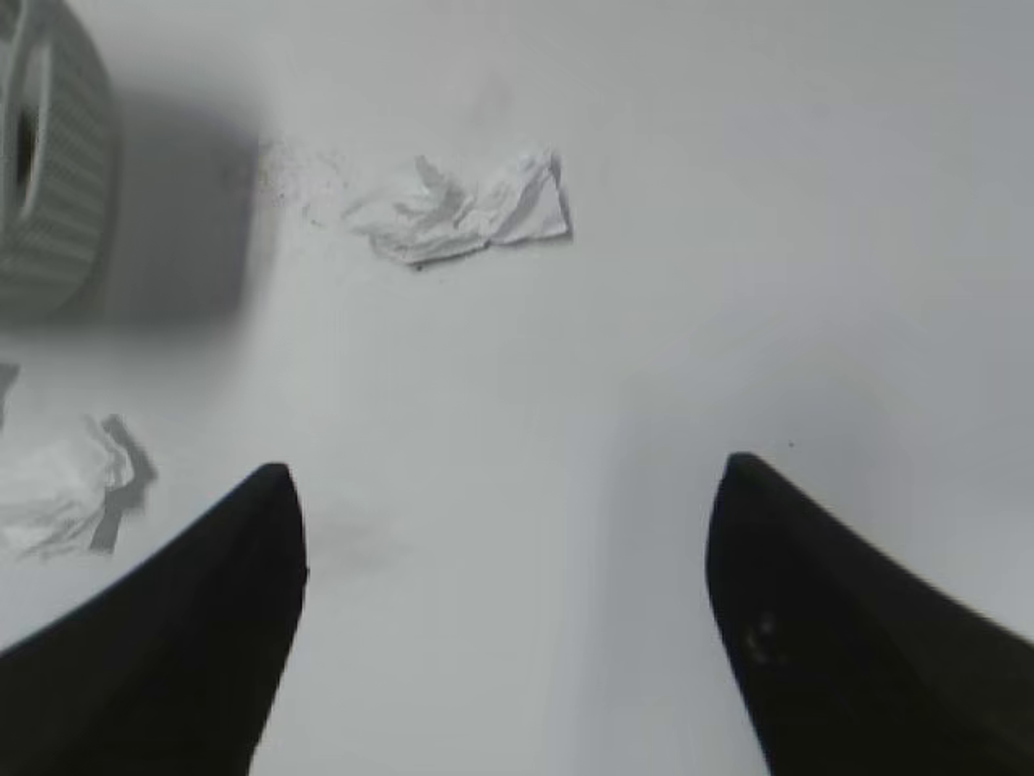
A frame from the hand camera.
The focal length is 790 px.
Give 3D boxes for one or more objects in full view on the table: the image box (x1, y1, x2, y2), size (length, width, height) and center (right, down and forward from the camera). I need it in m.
1. crumpled white tissue: [346, 150, 570, 265]; [0.098, 0.042, 0.040]; [-0.028, -0.085, 0.376] m

